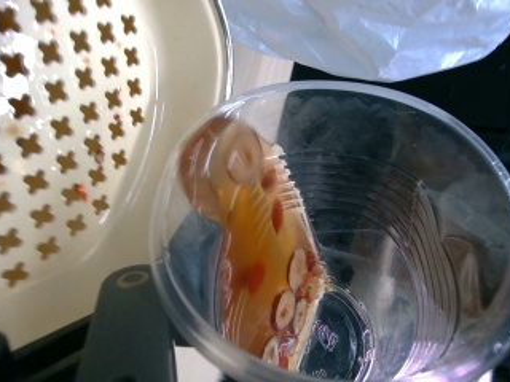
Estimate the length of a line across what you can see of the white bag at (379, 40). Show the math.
Real span ≈ 14.2 cm
Endpoints: (239, 40), (502, 40)
Span in pixels = 502 − 239 = 263 px
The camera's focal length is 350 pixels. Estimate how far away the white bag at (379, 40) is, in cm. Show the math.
Distance from the camera = focal length × real span / span in pixels = 350 × 14.2 / 263 = 18.9 cm
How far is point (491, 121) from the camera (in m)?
1.449
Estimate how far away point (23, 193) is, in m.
0.101
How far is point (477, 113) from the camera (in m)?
1.464
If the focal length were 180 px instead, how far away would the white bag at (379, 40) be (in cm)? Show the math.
Distance from the camera = focal length × real span / span in pixels = 180 × 14.2 / 263 = 9.7 cm
